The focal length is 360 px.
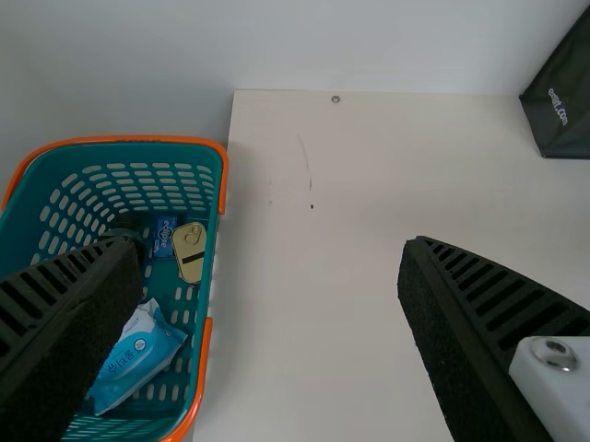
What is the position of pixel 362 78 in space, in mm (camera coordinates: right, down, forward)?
(110, -222, 582)

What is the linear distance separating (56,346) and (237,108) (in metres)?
0.554

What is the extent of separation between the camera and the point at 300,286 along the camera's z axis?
449mm

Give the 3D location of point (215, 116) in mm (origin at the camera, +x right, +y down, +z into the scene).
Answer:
(-146, -181, 659)

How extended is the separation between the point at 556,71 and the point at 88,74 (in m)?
0.714

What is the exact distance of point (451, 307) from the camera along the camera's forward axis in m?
0.084

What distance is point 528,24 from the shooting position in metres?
0.491

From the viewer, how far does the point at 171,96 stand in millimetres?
617

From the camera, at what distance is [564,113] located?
0.494m

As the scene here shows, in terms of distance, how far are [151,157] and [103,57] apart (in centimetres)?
18.4

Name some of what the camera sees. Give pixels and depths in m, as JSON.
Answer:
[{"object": "wet wipes pack", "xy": [137, 356], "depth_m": 0.499}, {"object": "basket", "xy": [207, 266], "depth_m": 0.391}, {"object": "orange handle", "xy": [119, 139], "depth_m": 0.498}]

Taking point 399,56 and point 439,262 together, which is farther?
point 399,56

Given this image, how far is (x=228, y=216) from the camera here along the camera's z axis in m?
0.493

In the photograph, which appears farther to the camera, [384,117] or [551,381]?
[384,117]

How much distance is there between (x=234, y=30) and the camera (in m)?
0.509

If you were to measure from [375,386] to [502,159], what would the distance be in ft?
1.252

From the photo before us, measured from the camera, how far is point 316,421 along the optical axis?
0.382m

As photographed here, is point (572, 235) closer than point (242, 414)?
No
